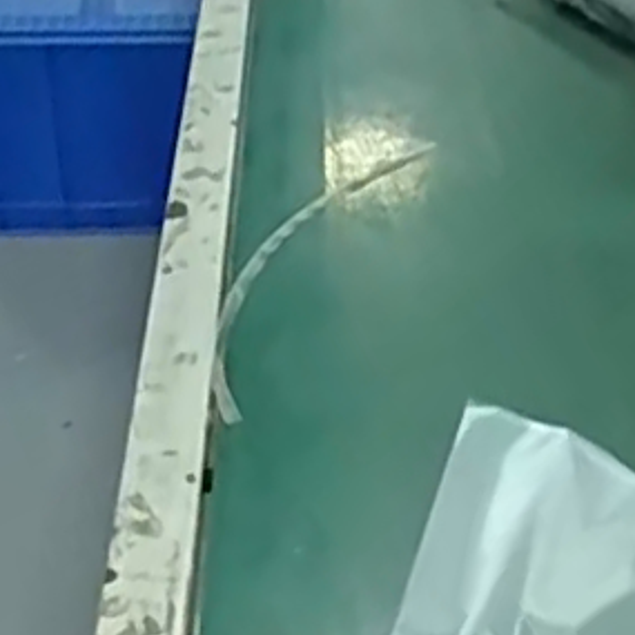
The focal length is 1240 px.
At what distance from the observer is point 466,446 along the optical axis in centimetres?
52.2

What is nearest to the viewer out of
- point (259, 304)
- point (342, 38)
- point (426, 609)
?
point (426, 609)

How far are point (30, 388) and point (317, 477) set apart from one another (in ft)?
3.931

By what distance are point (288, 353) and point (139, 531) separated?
6.18 inches

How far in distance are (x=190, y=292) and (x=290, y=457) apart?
0.453 ft

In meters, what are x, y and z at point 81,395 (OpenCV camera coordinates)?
(-0.346, 0.115, 1.817)

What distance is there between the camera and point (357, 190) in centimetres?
84.3

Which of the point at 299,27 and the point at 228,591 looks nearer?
the point at 228,591

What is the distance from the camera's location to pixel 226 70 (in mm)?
952

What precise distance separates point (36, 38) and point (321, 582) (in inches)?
55.50

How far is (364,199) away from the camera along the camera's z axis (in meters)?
0.837

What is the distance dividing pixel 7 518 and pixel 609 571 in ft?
4.809

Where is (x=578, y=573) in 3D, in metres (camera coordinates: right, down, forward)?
(0.102, 0.100, 0.486)

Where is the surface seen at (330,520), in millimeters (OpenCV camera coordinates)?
(7, 103, 627)

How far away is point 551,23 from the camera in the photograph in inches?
42.18

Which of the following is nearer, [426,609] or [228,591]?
[426,609]

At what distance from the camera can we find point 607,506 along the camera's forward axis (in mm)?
513

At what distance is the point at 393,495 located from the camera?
642mm

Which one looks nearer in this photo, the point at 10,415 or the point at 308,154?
the point at 308,154

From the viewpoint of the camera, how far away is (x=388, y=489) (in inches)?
25.42

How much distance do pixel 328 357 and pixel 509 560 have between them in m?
0.254

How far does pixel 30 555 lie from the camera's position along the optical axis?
181.5cm

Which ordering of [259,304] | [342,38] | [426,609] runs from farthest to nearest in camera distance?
[342,38], [259,304], [426,609]
